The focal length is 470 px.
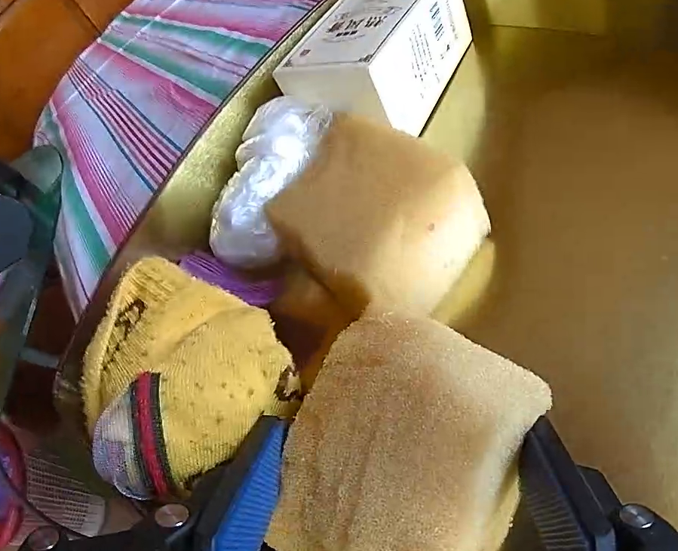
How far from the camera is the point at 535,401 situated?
99 millimetres

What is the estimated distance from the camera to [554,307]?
142 mm

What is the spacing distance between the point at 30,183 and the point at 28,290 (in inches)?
7.07

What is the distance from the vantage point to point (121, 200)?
0.291m

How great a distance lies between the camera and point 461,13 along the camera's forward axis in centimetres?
20.9

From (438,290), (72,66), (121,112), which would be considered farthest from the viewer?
(72,66)

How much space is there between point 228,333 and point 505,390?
0.072 metres

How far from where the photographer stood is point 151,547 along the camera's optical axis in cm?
6.6

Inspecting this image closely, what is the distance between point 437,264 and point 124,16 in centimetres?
75.0

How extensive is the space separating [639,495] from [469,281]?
9.3 cm

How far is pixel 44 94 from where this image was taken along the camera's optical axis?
2.089 ft

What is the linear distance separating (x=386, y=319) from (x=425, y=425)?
31 mm

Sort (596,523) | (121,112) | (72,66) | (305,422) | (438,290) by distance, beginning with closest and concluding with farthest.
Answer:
(596,523)
(305,422)
(438,290)
(121,112)
(72,66)

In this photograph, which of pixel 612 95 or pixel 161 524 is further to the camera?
pixel 612 95

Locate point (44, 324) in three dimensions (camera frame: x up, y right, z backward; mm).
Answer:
(-35, -237, -315)

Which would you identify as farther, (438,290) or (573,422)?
(438,290)

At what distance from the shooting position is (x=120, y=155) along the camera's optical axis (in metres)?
0.331

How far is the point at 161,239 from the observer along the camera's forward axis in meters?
0.181

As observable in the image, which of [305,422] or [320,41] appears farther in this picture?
[320,41]

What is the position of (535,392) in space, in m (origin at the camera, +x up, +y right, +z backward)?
(-0.028, 0.046, -0.100)

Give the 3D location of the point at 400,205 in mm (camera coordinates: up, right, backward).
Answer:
(21, 18, -139)

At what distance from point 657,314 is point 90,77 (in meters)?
0.644

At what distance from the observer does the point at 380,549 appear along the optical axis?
3.50 inches
